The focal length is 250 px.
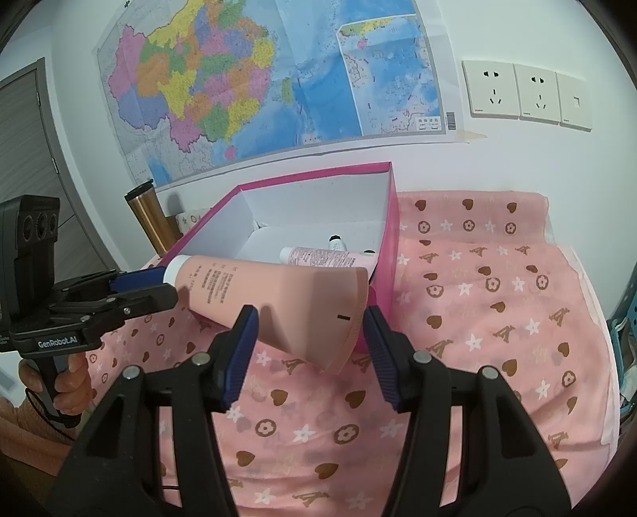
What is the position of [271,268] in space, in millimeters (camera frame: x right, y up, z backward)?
(-23, -12, -148)

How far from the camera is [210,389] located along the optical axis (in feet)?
0.210

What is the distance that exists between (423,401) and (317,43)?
0.416m

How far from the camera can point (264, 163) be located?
448mm

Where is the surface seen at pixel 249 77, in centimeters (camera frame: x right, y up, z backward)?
(-10.6, 30.3, -34.4)

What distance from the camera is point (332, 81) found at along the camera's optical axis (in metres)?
0.307

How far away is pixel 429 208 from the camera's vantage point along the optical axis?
1.130 ft

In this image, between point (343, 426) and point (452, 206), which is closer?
point (343, 426)

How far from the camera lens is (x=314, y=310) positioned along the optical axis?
127mm

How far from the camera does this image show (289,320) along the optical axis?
0.129m

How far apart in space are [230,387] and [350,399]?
0.168 meters

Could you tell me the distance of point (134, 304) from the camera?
124 millimetres

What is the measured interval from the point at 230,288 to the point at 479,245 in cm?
33.4

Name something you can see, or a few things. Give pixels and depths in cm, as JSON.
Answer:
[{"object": "pink cloth", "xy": [477, 318], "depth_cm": 20.8}, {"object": "map", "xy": [258, 80], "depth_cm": 34.1}, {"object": "gold flask", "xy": [149, 219], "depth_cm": 50.4}]

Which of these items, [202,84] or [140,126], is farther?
[140,126]

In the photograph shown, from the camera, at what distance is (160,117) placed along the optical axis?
46.3cm

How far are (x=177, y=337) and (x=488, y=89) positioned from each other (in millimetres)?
579

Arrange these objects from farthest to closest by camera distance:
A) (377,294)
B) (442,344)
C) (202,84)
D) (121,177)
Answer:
(121,177)
(202,84)
(442,344)
(377,294)
